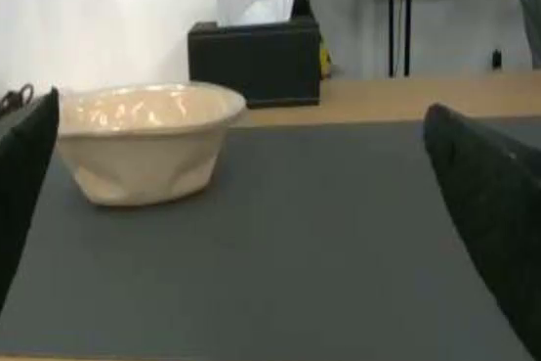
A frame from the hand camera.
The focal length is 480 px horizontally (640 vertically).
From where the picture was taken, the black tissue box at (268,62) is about 71.5 cm away.
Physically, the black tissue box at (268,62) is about 19.5 cm in length.
